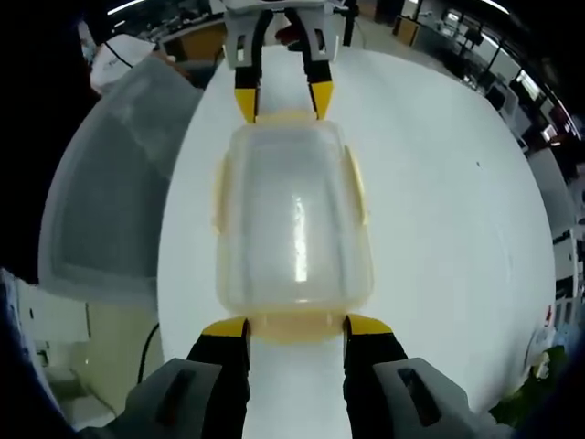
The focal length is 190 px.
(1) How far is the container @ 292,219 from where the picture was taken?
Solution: 18.8 centimeters.
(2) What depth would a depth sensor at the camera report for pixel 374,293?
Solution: 19.8 centimeters.
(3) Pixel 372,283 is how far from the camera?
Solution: 19.9 centimeters.
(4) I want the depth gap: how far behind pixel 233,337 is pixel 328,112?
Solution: 20.5 centimeters.
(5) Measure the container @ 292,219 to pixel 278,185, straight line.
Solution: 4.2 centimeters.
